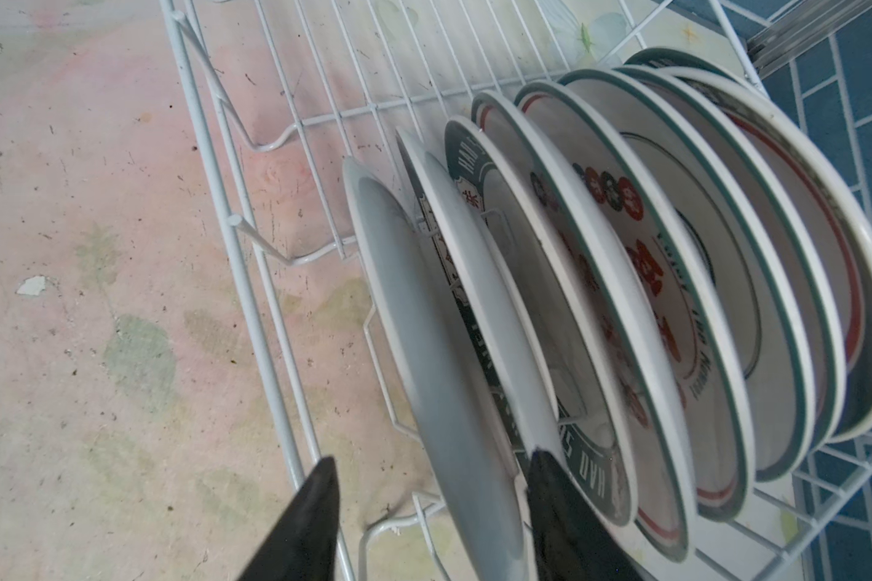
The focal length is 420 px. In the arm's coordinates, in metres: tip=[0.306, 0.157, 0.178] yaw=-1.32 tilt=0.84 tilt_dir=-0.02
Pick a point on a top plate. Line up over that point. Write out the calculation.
Top plate: at (491, 506)
Where the gripper would land: (345, 424)
Gap right in the image ≈ 0.020 m
Gap up in the image ≈ -0.009 m
Image right, in the arm's axes = (cos(yaw), sin(yaw)) = (cos(-1.32), sin(-1.32)) = (0.248, -0.969)
Image up, in the arm's axes = (-sin(yaw), cos(yaw)) = (0.969, 0.248)
Move = gap right × image right + gap up × image up = 0.020 × (0.248, -0.969) + (-0.009) × (0.969, 0.248) = (-0.004, -0.022) m
Target = tip + move = (0.306, 0.157) + (-0.004, -0.022) = (0.302, 0.135) m
Distance to move = √((-0.004)² + (-0.022)²) = 0.022 m
Lined up to begin with (within 0.02 m)? 0.022 ≥ 0.02, so no
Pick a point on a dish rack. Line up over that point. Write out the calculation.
Dish rack: at (397, 55)
Where the gripper would land: (345, 424)
Gap right in the image ≈ 0.024 m
Gap up in the image ≈ 0.251 m
Image right, in the arm's axes = (cos(yaw), sin(yaw)) = (cos(-1.32), sin(-1.32)) = (0.248, -0.969)
Image up, in the arm's axes = (-sin(yaw), cos(yaw)) = (0.969, 0.248)
Move = gap right × image right + gap up × image up = 0.024 × (0.248, -0.969) + 0.251 × (0.969, 0.248) = (0.249, 0.039) m
Target = tip + move = (0.306, 0.157) + (0.249, 0.039) = (0.555, 0.196) m
Distance to move = √(0.249² + 0.039²) = 0.252 m
Lined up to begin with (within 0.02 m)? 0.252 ≥ 0.02, so no
